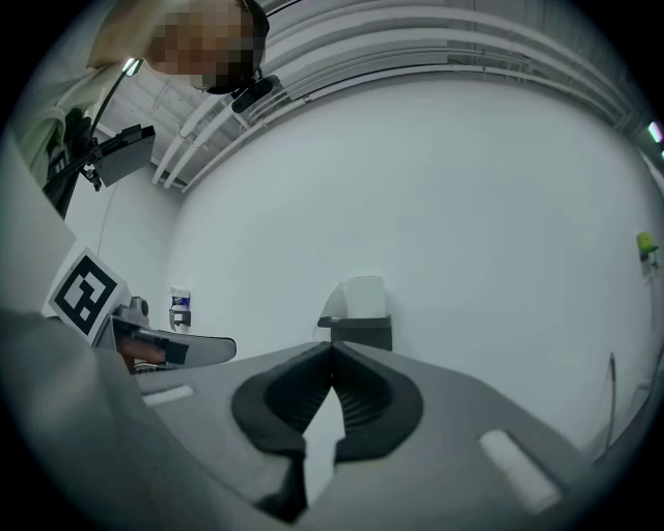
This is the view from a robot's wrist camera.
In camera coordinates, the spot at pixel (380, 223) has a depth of 450 millimetres.
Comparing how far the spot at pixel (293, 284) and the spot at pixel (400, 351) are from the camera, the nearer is the spot at pixel (400, 351).
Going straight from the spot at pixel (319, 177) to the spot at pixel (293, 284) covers 449 millimetres.
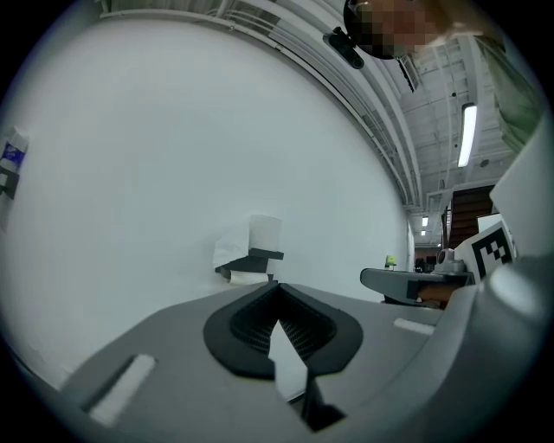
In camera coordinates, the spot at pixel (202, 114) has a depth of 357 millimetres.
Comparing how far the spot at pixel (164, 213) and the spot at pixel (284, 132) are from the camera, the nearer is the spot at pixel (164, 213).
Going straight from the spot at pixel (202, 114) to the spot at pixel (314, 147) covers 557 millimetres.
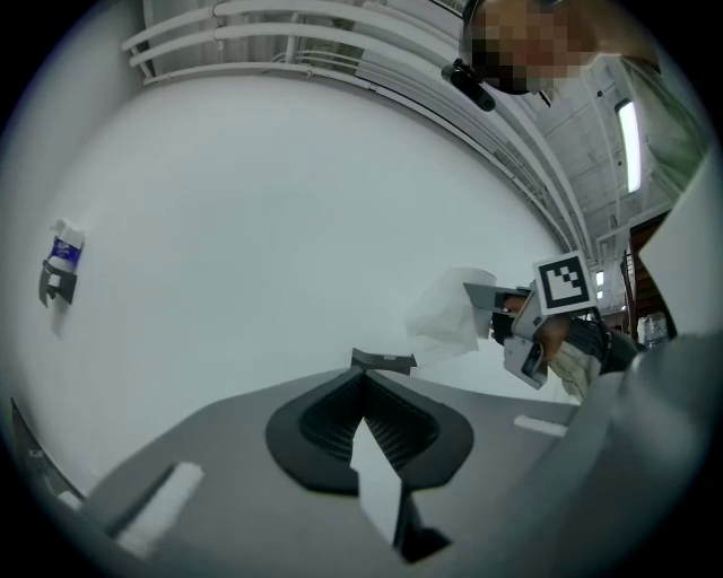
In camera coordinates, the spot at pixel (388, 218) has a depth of 517 millimetres.
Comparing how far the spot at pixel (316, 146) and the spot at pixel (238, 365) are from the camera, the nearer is the spot at pixel (238, 365).
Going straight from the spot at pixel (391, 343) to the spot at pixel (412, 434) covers 373 millimetres.
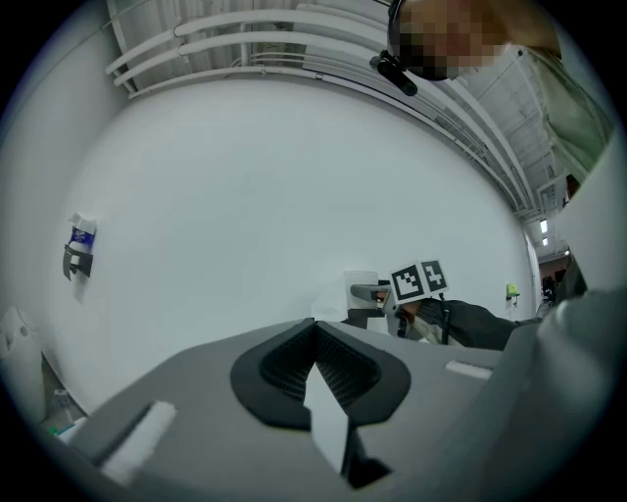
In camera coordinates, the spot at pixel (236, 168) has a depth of 452 millimetres.
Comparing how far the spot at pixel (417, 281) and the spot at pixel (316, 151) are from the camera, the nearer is the spot at pixel (417, 281).
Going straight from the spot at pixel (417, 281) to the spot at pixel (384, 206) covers 382 millimetres.
